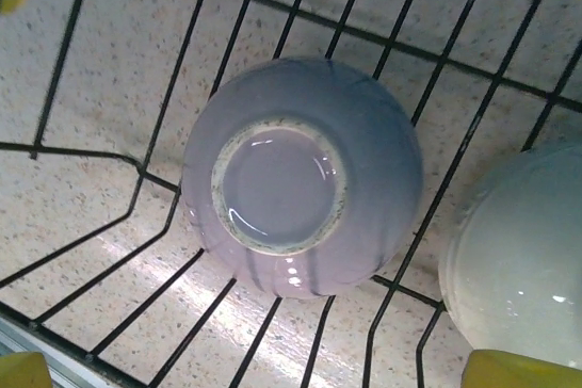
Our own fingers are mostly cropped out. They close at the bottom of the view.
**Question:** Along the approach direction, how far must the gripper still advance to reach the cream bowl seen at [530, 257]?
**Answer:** 50 mm

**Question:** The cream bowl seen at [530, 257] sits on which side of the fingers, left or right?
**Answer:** right

